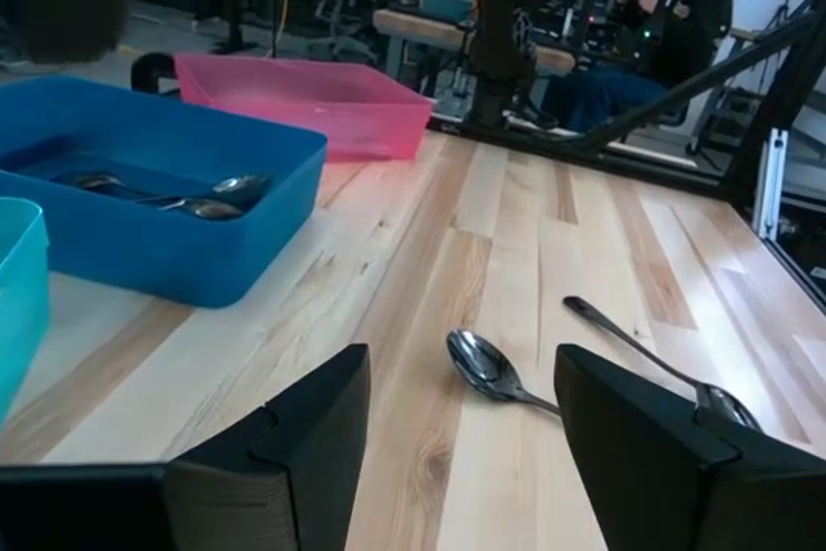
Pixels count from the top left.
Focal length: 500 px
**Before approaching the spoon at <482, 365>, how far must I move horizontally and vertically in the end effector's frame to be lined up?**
The gripper should go 27 millimetres right and 91 millimetres down.

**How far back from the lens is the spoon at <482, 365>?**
It's 292 millimetres away.

